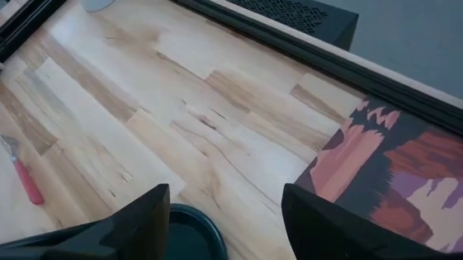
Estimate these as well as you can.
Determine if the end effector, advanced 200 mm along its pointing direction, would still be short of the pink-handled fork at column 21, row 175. Yep.
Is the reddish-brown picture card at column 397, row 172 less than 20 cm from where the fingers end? Nope.
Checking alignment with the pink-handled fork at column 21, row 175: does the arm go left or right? left
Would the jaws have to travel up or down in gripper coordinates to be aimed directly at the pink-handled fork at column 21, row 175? Down.
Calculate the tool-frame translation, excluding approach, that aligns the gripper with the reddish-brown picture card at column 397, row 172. Right: 198 mm, down: 67 mm.
